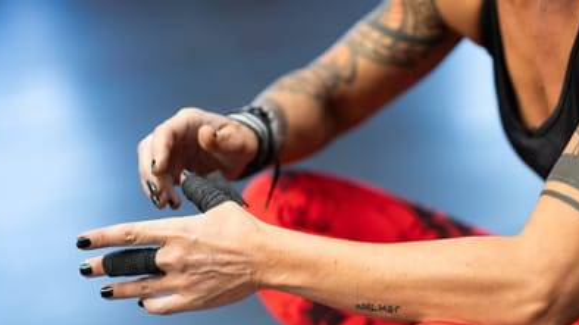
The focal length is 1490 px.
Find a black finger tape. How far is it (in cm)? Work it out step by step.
Pixel: (210, 191)
Edge pixels: (182, 186), (246, 202)
Size in pixels = √((246 - 182)² + (202 - 186)²) = 66 px
True size ≈ 5.3 cm
Distance from the camera = focal length × true size / size in pixels = 1490 × 5.3 / 66 = 119.7 cm
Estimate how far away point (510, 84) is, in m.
1.350
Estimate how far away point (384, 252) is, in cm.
115.2
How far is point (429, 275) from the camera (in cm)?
113.4
